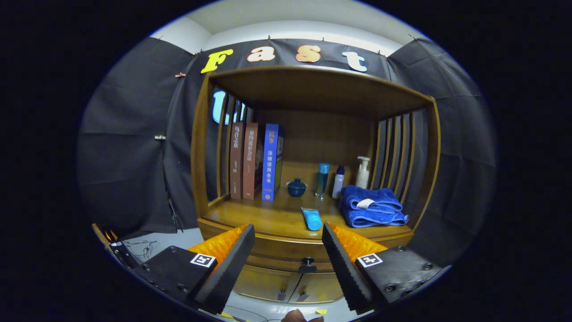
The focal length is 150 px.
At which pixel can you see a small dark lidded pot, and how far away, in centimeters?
[296,187], 50.2 centimeters

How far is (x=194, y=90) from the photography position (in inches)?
35.11

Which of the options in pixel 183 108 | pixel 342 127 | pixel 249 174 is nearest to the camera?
pixel 249 174

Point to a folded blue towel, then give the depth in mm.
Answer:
(373,206), 311 mm

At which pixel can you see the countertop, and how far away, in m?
(268,219), 0.339 m

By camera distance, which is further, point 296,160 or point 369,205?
point 296,160

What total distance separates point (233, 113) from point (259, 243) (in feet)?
1.385

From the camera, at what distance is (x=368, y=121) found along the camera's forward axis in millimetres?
555

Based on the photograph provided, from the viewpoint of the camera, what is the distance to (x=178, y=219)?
3.269 feet

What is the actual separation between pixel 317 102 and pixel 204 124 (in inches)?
14.00

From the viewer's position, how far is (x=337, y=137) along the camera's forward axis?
583mm

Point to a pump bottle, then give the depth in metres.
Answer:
(363, 172), 0.494 metres

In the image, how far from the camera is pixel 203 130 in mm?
280

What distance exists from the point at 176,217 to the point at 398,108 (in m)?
1.703

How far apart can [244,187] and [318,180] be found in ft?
0.850

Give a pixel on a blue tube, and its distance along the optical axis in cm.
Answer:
[311, 218], 31.4 cm

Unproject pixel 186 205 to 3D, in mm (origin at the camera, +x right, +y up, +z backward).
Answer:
(-912, -390, -1018)

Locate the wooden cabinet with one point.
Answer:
[203,147]

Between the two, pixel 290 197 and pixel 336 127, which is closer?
pixel 290 197

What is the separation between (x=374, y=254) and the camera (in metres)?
0.064

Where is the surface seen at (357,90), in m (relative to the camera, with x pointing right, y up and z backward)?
(0.167, 0.216, -0.284)

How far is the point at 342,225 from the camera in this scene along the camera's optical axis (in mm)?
322

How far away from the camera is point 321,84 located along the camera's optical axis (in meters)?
0.291
